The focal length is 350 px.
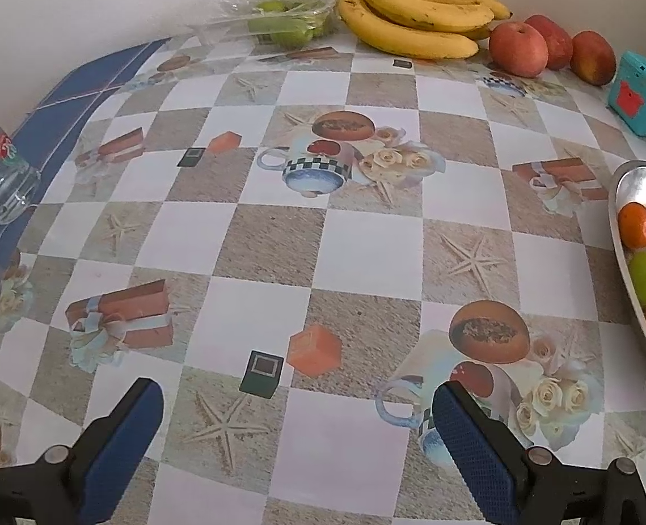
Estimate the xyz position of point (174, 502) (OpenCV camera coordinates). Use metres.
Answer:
(-0.081, 0.134, 0.148)

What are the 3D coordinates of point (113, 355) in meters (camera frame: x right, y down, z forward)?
(-0.138, 0.061, 0.195)

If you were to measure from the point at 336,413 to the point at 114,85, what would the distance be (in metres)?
0.515

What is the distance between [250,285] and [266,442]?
0.096 metres

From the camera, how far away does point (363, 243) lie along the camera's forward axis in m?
0.224

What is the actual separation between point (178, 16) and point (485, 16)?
46.8cm

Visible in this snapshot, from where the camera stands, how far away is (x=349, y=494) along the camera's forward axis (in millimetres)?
148

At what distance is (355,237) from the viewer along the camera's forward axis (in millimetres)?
227

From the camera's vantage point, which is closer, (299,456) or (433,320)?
(299,456)

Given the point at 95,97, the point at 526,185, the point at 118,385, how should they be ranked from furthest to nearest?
the point at 95,97, the point at 526,185, the point at 118,385

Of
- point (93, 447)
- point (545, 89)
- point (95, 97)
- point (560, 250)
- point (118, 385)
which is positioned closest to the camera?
point (93, 447)

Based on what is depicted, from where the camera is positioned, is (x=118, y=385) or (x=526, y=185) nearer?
(x=118, y=385)

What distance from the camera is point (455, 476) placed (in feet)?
0.485

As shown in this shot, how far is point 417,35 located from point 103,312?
1.335ft

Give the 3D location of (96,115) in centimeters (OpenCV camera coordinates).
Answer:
(-27.9, -19.1, 34.2)

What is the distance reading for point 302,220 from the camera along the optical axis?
0.778 feet

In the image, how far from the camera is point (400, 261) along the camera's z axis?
215 mm

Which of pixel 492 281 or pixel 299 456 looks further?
pixel 492 281

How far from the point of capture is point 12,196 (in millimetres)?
277

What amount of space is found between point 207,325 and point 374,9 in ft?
1.263

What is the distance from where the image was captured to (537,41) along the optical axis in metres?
0.280

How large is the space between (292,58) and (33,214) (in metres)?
0.341

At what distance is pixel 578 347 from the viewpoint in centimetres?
17.4
